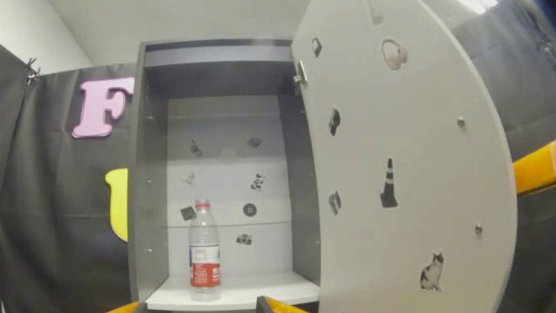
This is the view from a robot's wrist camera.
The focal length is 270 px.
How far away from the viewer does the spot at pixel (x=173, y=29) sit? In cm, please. Approximately 216.5 centimetres.
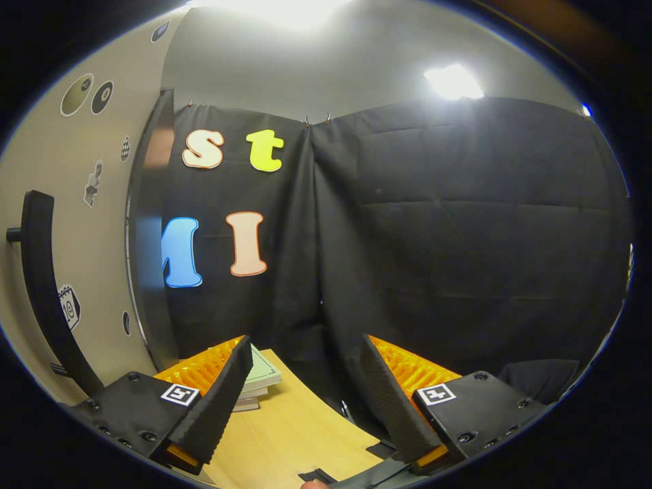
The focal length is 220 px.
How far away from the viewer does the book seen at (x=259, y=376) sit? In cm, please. Approximately 47.2 centimetres.
